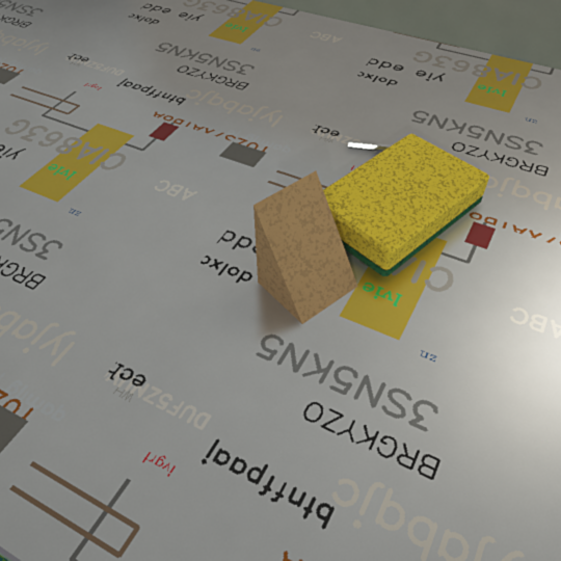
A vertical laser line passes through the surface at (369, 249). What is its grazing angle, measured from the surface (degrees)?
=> 0 degrees
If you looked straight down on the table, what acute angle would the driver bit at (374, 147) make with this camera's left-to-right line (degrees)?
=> 11 degrees
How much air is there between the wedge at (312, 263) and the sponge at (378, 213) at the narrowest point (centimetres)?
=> 1.5 cm
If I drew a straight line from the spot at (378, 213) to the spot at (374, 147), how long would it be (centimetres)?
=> 10.6 cm
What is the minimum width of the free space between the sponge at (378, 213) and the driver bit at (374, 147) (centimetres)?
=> 0.7 cm
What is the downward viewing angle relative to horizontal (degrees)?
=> 49 degrees
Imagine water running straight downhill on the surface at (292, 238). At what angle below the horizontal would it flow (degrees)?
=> 57 degrees
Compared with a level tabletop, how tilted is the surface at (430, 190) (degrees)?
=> 0 degrees
